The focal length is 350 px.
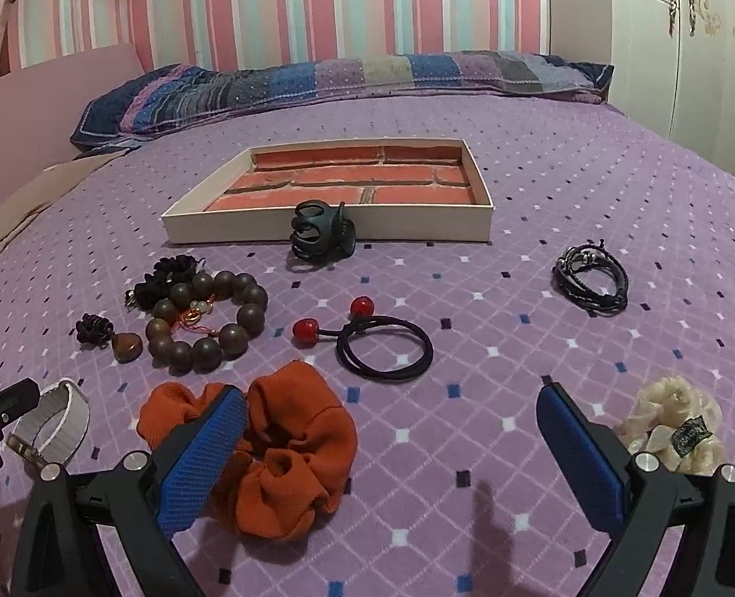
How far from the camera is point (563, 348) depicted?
189 millimetres

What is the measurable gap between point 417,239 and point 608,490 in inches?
10.38

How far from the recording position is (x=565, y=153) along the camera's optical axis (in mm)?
496

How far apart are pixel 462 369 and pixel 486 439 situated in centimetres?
4.6

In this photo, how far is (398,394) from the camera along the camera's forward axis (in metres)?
0.18

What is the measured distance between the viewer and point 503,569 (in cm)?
10.8

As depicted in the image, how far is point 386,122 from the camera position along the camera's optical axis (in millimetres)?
693

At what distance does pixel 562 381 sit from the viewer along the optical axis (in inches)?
6.76

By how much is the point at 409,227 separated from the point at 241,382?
7.34 inches

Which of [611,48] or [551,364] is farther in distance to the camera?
[611,48]

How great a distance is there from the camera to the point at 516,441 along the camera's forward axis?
0.15 meters

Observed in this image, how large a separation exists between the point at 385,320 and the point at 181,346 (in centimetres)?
13.2

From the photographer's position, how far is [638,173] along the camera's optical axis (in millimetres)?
429

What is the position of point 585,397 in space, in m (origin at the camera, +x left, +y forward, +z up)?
(-0.119, 0.161, -0.055)

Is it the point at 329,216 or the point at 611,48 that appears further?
the point at 611,48

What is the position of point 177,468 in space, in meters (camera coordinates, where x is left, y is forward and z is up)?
(0.046, 0.068, -0.041)

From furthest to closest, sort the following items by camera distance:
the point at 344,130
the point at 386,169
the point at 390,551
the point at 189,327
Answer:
the point at 344,130
the point at 386,169
the point at 189,327
the point at 390,551

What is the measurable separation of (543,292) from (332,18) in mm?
1800

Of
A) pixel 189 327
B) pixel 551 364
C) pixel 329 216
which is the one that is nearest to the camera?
pixel 551 364

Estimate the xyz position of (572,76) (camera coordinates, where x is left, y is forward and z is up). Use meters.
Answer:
(-0.800, 1.013, 0.882)

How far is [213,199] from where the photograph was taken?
1.380 ft

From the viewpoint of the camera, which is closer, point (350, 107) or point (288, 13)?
point (350, 107)

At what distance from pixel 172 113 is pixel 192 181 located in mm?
852
